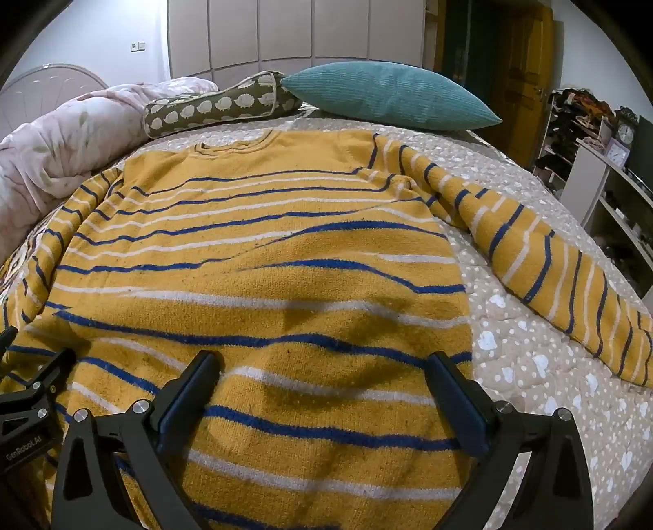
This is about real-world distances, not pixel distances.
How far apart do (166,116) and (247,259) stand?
605 mm

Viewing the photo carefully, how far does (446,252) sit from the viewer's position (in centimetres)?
14.3

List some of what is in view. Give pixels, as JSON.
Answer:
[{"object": "dotted bedspread", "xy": [530, 374]}]

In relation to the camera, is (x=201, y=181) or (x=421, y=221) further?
(x=201, y=181)

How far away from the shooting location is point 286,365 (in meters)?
0.091

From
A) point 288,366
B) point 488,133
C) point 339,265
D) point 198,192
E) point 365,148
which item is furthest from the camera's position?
point 488,133

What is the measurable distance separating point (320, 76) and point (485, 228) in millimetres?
415

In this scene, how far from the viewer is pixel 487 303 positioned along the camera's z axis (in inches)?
5.14

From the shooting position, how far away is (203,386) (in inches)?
3.30

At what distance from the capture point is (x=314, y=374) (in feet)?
0.299

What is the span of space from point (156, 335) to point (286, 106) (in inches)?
21.24

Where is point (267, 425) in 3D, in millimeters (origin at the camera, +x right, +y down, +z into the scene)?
(-20, 52, 77)

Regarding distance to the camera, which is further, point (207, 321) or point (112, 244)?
point (112, 244)

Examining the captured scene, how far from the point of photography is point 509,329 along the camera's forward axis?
117 millimetres

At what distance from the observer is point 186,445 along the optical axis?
6.6 centimetres

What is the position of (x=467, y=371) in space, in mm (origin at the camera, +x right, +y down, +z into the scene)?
(66, 41, 94)

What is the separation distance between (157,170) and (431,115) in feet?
1.525

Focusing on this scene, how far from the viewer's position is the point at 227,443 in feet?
0.230
